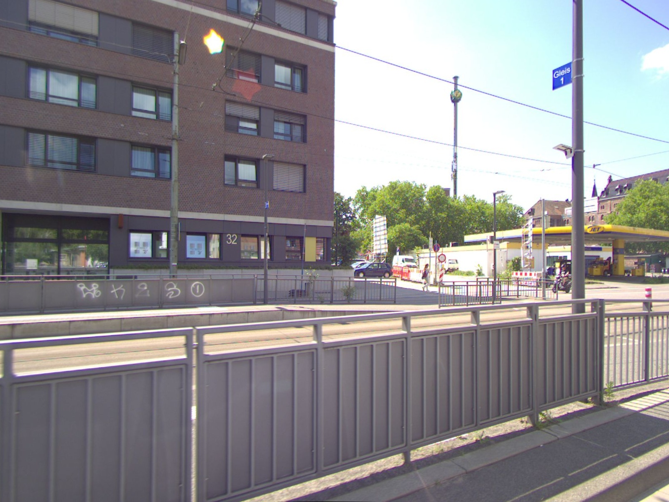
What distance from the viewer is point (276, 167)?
2415 cm

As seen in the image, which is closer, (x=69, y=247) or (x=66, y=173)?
(x=66, y=173)

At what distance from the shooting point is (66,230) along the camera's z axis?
20495 millimetres

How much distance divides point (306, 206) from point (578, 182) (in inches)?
834

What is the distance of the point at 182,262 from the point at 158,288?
30.2ft

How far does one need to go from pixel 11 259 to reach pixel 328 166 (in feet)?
56.4

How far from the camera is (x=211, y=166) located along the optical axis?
22043 millimetres

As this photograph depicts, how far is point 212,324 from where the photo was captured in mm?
9990

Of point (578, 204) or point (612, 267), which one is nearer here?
point (578, 204)

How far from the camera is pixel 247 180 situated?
23657 mm

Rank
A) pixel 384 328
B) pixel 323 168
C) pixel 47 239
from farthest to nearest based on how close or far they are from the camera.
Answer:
pixel 323 168 > pixel 47 239 > pixel 384 328

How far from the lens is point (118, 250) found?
19.8 meters

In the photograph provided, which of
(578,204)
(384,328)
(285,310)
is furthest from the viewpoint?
(285,310)

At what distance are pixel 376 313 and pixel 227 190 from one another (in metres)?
13.2

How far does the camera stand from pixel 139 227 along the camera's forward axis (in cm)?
2067

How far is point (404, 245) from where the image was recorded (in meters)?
73.0

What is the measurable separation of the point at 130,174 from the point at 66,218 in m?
4.05

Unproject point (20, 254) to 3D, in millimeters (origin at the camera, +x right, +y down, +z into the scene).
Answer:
(-15176, 160, 19580)

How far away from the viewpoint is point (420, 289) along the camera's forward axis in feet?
78.9

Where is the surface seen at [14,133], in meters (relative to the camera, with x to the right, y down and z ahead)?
(-14.13, -4.98, 17.91)

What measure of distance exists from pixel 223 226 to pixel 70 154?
775 centimetres

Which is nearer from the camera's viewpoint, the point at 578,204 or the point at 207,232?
the point at 578,204

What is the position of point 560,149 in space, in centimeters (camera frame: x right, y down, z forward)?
(224, -96, 413)
